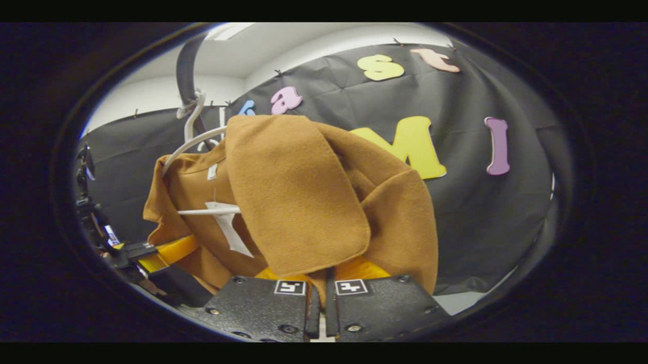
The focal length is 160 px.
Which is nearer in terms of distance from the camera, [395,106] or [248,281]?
[248,281]

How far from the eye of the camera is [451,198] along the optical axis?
1.416ft

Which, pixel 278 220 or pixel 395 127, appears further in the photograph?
pixel 395 127

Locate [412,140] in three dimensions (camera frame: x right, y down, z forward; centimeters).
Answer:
(31.1, -17.3, 47.1)

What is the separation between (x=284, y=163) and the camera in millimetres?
93

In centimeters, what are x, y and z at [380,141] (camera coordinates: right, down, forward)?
(20.5, -16.8, 53.1)

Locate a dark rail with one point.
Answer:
[184,62]

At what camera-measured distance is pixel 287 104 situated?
66.9 centimetres

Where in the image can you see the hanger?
(195, 140)

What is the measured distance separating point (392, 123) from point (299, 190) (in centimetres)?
54.0

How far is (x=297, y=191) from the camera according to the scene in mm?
91

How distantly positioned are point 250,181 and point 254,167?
10 millimetres

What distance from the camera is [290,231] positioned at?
0.082 metres

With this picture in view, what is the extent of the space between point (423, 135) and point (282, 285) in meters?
0.590

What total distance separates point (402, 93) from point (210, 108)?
1.103 metres

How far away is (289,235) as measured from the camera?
8.2cm

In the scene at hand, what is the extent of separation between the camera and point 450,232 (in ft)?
1.459

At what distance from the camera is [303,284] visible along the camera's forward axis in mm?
66
